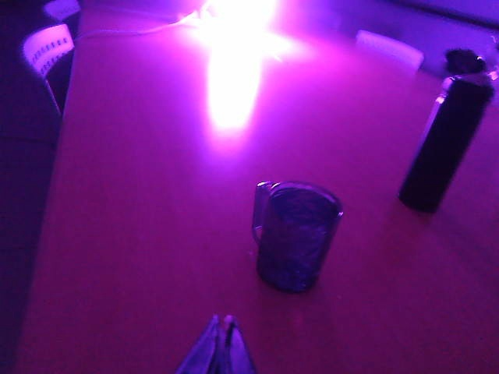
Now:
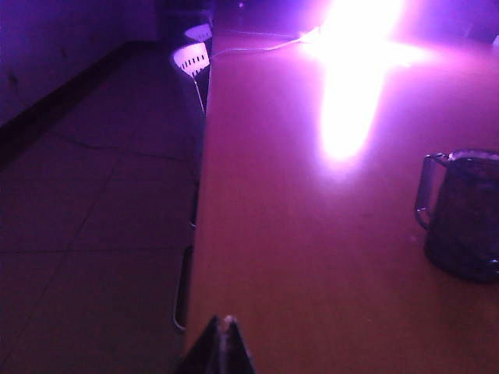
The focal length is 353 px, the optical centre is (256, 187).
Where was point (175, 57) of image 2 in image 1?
[25, 46]
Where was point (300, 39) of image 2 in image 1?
[180, 22]
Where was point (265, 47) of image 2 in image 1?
[140, 30]
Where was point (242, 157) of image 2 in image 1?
[98, 170]
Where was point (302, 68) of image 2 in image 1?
[178, 59]
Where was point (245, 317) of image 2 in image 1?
[77, 358]
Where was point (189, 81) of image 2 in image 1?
[38, 80]
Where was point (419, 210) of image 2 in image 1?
[256, 228]
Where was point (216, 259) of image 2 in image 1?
[53, 298]
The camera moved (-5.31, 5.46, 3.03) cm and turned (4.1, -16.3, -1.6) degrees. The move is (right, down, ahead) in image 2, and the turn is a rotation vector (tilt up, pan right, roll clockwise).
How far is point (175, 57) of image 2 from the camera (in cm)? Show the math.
Match in image 1: (25, 46)
Lens distortion: small
Without the rotation = (25, 46) rotated by (-4.1, 16.3, 1.6) degrees = (155, 86)
Parallax in y = 86 - 57 = 29 px
Pixels from centre = 86 - 187 = -101 px
Depth = (focal length * move down - pixels from centre * move ahead) / parallax = (353 * 5.46 - (-101) * 3.03) / 29 = (1927.38 - (-306.03)) / 29 = 2233.41 / 29 = 77.0 cm
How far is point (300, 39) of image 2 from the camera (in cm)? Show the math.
Match in image 1: (180, 22)
Lens distortion: small
Without the rotation = (180, 22) rotated by (-4.1, 16.3, 1.6) degrees = (286, 54)
Parallax in y = 54 - 39 = 15 px
Pixels from centre = 54 - 187 = -133 px
Depth = (focal length * move down - pixels from centre * move ahead) / parallax = (353 * 5.46 - (-133) * 3.03) / 15 = (1927.38 - (-402.99)) / 15 = 2330.37 / 15 = 155.4 cm
